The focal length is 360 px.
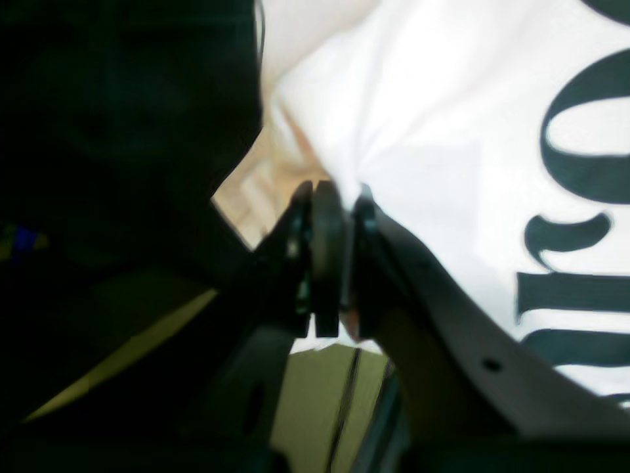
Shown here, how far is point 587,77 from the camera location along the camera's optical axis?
0.430ft

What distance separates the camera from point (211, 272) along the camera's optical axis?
28.8 cm

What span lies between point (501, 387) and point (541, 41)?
0.452 feet

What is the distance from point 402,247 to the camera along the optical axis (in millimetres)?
87

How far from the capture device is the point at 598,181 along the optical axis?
0.142 m

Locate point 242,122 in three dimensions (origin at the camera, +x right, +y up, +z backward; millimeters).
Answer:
(-45, 71, -229)

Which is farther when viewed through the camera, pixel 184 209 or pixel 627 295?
pixel 184 209

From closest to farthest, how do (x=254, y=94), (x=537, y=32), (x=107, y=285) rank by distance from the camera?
(x=537, y=32), (x=254, y=94), (x=107, y=285)

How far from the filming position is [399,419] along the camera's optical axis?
26.8 centimetres

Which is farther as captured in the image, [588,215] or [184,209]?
[184,209]

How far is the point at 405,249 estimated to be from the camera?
0.087 metres

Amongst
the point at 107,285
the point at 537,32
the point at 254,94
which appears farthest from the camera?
the point at 107,285

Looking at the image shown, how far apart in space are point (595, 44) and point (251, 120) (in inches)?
6.86

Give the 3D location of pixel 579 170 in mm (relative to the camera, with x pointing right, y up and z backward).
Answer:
(111, 28, -143)

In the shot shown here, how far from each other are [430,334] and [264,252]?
0.142 feet

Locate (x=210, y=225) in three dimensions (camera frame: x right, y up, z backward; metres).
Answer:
(-0.075, 0.008, -0.270)

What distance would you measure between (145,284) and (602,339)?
3.405ft

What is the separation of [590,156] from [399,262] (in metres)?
0.117

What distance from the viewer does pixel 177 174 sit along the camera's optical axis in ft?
0.874

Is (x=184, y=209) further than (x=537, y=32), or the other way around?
(x=184, y=209)

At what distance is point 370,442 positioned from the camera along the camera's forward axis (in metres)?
0.264

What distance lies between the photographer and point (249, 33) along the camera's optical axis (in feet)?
0.676

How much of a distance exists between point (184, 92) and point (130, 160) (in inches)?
3.06
